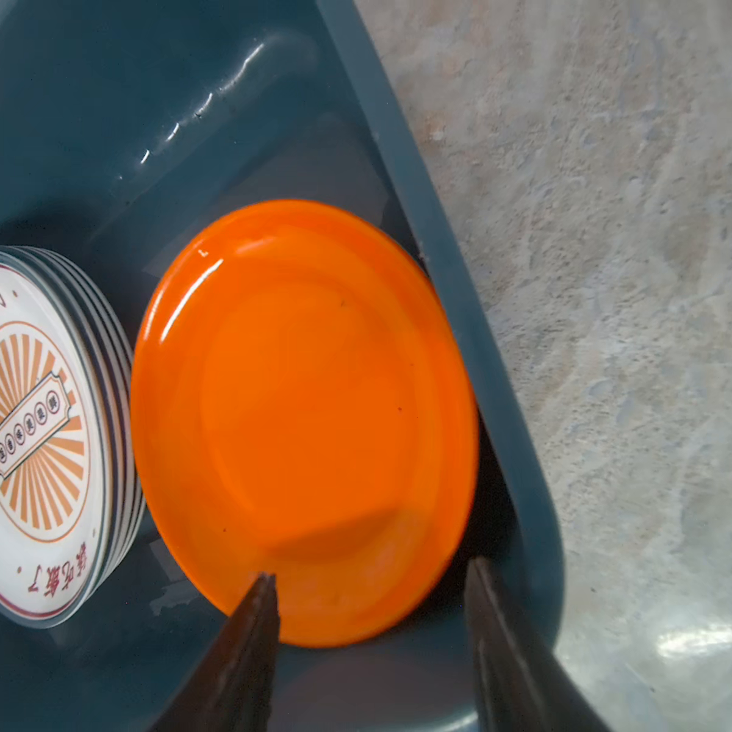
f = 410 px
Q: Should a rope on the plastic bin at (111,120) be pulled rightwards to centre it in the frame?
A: Yes.
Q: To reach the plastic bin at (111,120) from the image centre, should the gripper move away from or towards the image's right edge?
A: Away from.
